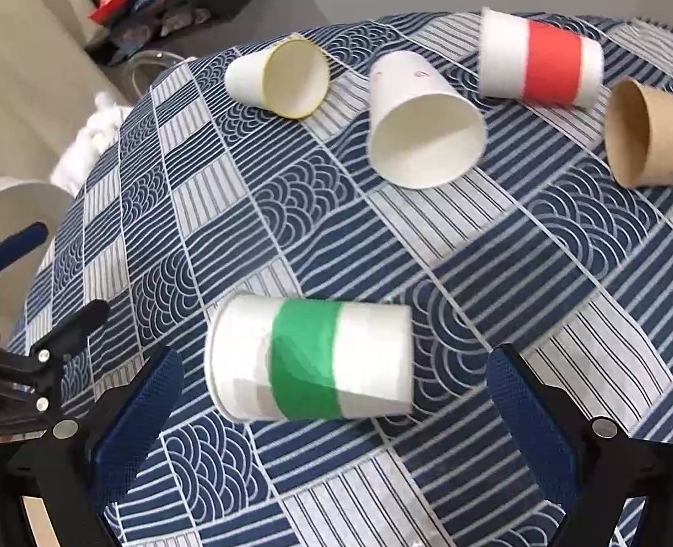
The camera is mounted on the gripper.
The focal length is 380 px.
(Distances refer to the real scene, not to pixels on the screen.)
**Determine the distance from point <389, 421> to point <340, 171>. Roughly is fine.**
0.18 m

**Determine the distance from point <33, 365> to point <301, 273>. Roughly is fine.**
0.18 m

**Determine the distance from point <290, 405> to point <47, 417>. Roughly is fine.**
0.12 m

